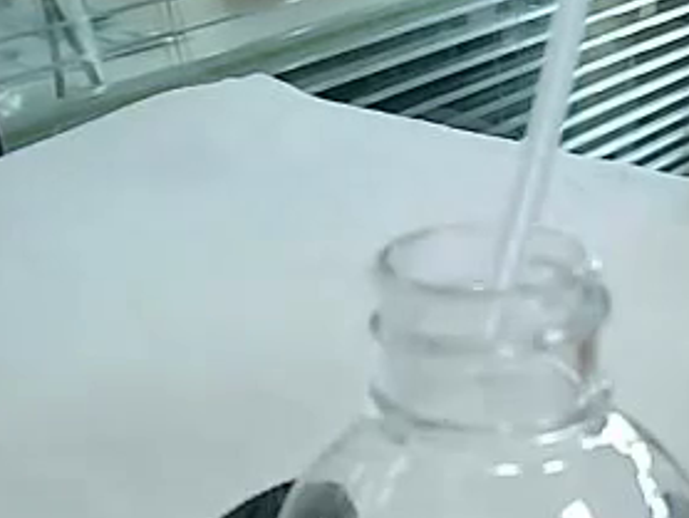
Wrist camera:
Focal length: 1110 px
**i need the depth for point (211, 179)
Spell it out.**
twenty-three inches

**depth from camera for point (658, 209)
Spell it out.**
twenty-one inches

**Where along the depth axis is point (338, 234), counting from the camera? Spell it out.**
twenty-one inches

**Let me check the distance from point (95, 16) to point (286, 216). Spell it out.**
fifteen inches

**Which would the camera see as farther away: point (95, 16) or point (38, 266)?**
point (95, 16)

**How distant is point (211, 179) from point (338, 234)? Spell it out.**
four inches

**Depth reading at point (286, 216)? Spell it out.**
twenty-two inches

